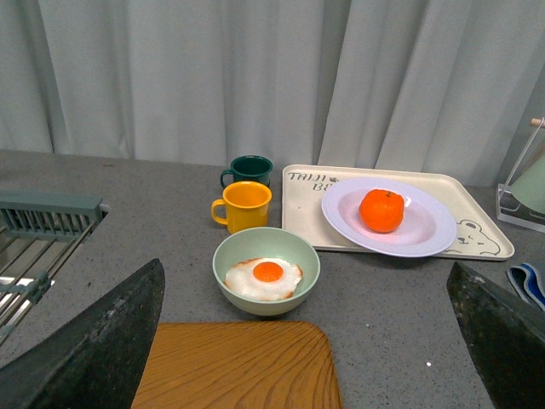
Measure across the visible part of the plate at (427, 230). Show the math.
Real span ≈ 22.7 cm
Edge pixels: (322, 200), (456, 234)
Span in the image = √((456 - 322)² + (234 - 200)²) = 138 px
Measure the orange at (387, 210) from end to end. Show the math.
Real span ≈ 6.9 cm
Edge pixels: (359, 210), (403, 210)
Span in the image = 403 - 359 = 44 px
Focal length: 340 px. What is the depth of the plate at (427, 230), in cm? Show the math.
Depth = focal length · real span / span in the image = 340 · 22.7 / 138 = 55.9 cm
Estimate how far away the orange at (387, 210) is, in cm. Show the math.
Depth = focal length · real span / span in the image = 340 · 6.9 / 44 = 53.3 cm
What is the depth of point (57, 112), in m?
0.730
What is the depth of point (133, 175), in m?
0.715
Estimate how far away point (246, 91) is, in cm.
66.3
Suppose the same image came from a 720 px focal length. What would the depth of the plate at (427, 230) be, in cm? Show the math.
Depth = focal length · real span / span in the image = 720 · 22.7 / 138 = 118.4 cm
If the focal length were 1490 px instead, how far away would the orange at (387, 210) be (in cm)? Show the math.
Depth = focal length · real span / span in the image = 1490 · 6.9 / 44 = 233.7 cm
